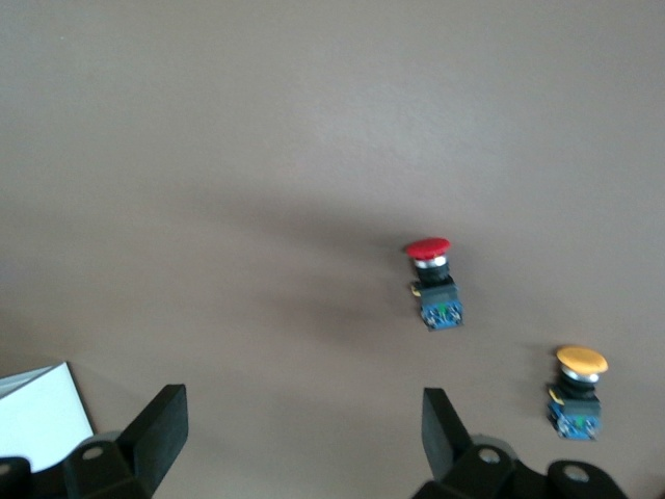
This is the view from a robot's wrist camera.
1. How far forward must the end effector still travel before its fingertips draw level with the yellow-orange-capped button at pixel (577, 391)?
18.7cm.
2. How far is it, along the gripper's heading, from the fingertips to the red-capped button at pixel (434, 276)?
19.1cm.
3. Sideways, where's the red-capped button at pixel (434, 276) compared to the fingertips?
Right 10.0cm.
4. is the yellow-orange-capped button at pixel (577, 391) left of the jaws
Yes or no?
No.
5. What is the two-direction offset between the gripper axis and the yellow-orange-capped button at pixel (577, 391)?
Right 23.3cm and down 9.0cm.
